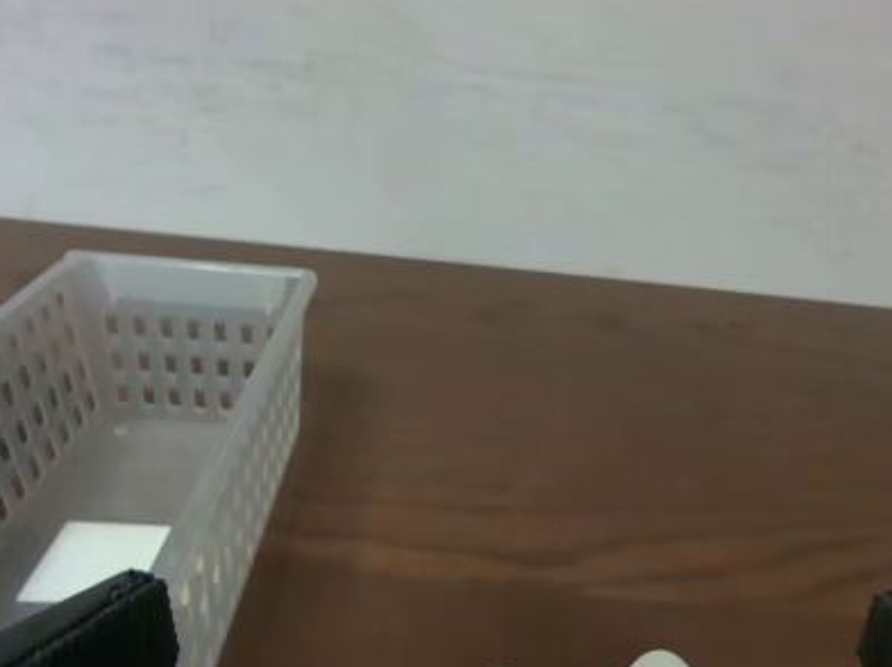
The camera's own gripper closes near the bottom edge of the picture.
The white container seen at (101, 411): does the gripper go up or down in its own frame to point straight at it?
down
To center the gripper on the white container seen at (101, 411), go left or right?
left
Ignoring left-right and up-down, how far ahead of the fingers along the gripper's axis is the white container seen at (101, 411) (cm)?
26.8
